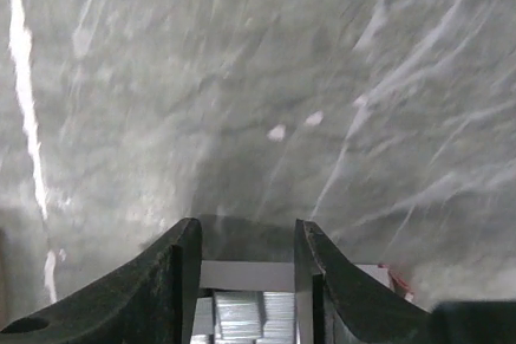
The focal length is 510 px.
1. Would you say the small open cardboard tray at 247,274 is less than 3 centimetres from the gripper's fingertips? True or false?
True
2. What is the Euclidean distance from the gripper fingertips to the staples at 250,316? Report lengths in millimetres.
Right now, the staples at 250,316 is 26 millimetres from the gripper tips.
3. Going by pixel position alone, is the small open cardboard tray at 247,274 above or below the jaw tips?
The small open cardboard tray at 247,274 appears below the jaw tips in the image.
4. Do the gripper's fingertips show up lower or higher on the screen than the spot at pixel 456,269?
In the image, the gripper's fingertips appear higher than the spot at pixel 456,269.
